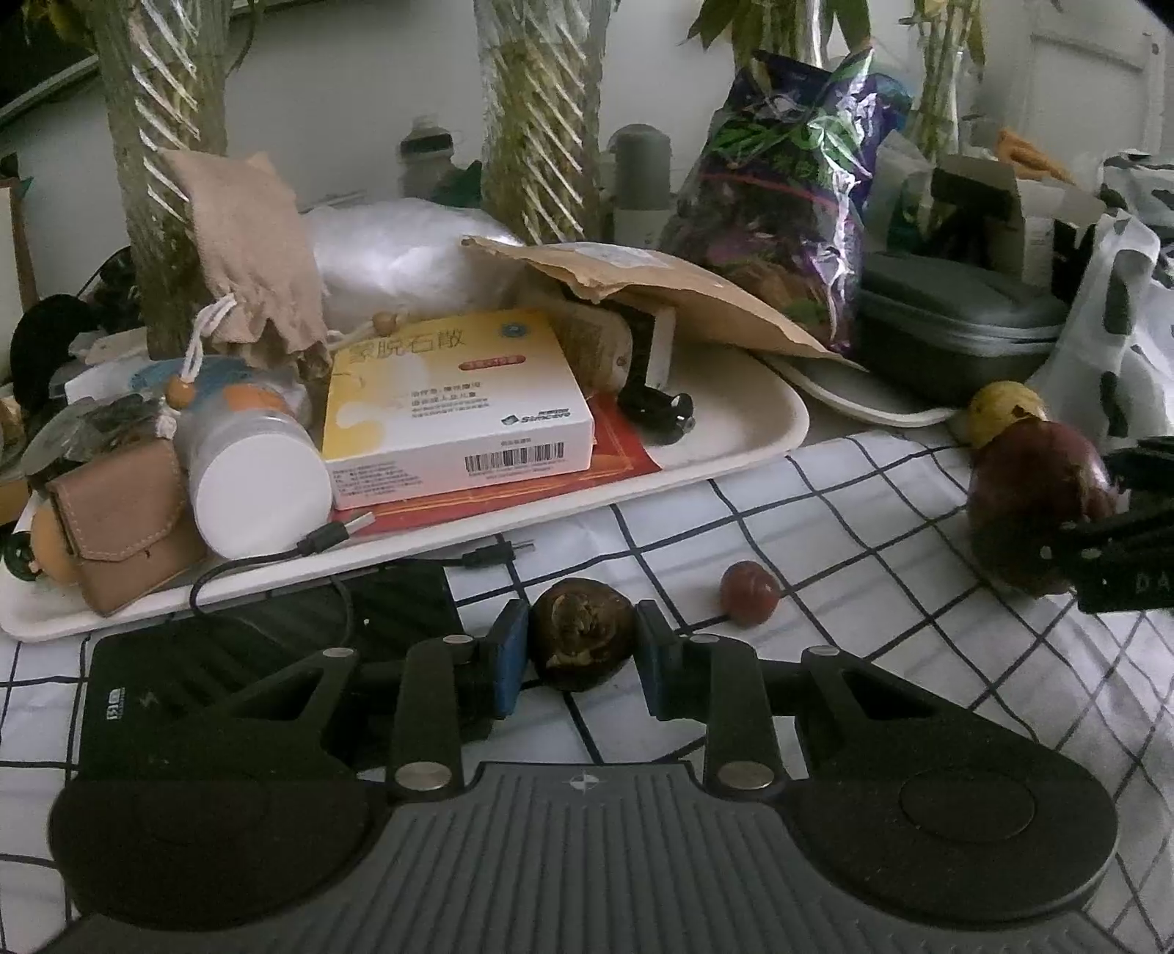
> Between the cream tray and the white bottle, what's closest to the camera? Return JSON.
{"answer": "white bottle"}
> What's the straight distance from the cream tray located at <742, 434> over to the white bottle located at <253, 483>? (in cm) Return JSON.
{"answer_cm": 21.4}
> Now determine: the small dark brown fruit located at <582, 643> or the yellow-and-white box, which is farther from the camera? Return JSON.
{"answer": "yellow-and-white box"}
> Estimate, in the real 3D scene, the distance from the tan pouch located at <122, 529> to the small dark brown fruit located at <582, 643>. (in cm) Return JSON.
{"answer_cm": 16.3}
> Which is more close to camera, the checked cloth or the tan pouch? Return JSON.
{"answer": "tan pouch"}
